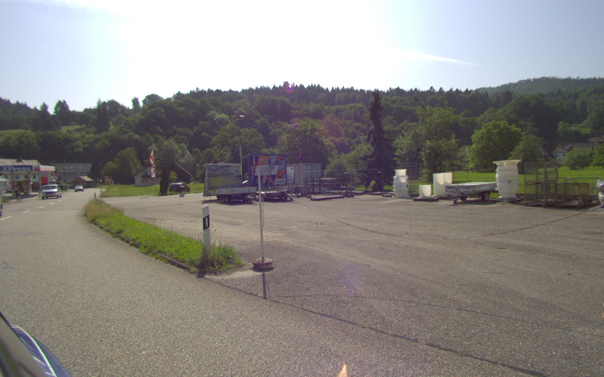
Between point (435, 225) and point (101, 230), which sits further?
point (101, 230)

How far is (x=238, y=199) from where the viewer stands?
77.4 feet

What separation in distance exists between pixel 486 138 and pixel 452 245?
8353 cm

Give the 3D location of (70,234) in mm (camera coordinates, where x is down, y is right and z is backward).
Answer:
(1600, -8257, -11790)

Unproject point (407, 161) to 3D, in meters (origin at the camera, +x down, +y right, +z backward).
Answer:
(-3.39, 13.65, -42.78)

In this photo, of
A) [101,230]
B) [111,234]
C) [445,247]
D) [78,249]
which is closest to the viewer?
[445,247]

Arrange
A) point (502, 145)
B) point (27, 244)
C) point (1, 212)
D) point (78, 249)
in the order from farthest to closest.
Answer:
point (502, 145)
point (1, 212)
point (27, 244)
point (78, 249)

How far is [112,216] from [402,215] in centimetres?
1343

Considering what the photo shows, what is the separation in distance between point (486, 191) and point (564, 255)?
12.1 metres

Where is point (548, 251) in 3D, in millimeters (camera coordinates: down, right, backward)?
(1198, 4814, -6424)

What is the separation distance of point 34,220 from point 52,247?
11282 mm

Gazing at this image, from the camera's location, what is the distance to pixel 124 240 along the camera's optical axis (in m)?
9.66

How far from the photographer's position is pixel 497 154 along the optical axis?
7848 centimetres

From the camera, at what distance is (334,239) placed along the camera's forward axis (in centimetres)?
891

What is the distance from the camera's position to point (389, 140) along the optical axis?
28.8 meters

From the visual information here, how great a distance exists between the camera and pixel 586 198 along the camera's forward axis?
15.1 m

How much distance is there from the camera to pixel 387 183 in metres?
26.2

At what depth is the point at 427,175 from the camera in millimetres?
36499

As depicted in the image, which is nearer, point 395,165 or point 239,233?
point 239,233

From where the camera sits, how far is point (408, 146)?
136ft

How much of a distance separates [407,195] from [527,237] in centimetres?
1446

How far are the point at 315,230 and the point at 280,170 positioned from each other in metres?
20.1

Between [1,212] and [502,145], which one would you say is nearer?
[1,212]
